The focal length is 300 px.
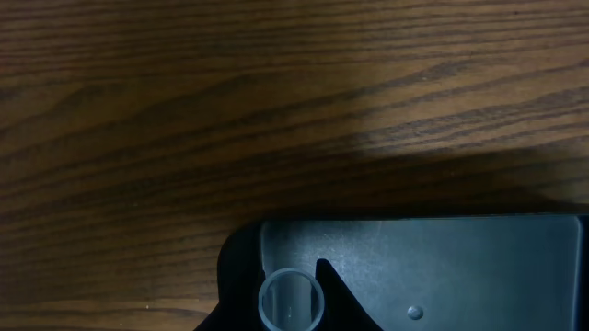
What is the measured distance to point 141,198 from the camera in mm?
162

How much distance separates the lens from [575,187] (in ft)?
0.49

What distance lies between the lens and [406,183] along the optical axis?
0.502 ft

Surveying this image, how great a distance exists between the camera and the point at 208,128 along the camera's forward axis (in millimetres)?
157

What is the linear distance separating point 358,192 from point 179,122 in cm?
10.1

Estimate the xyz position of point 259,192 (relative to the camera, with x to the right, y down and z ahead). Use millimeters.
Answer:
(-16, 14, 158)

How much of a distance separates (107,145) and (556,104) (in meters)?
0.23

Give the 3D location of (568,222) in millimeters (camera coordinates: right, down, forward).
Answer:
(141, 28, 149)

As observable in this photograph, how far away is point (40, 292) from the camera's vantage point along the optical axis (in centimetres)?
17.2

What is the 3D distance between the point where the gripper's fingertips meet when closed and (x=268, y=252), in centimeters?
6.5

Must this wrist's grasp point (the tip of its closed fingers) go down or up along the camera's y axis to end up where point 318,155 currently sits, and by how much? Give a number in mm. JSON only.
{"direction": "up", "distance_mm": 41}

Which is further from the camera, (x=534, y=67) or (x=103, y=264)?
(x=103, y=264)

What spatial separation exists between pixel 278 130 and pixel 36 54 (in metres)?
0.14

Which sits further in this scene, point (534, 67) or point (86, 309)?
point (86, 309)

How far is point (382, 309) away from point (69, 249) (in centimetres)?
17.8

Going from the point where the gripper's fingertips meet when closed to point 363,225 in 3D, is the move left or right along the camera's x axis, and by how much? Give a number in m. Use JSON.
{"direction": "right", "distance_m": 0.039}

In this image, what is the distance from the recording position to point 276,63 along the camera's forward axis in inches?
6.00

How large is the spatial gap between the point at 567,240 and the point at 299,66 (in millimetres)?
163

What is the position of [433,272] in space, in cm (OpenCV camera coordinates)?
(7.8, 5.7, 15.9)

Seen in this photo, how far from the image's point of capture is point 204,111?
15.6 cm

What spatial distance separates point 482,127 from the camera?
149 millimetres

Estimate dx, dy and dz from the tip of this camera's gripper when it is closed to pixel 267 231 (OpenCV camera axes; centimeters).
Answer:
(-1.2, -0.1, 6.3)

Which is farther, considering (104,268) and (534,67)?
(104,268)

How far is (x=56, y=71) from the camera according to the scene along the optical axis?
162 millimetres
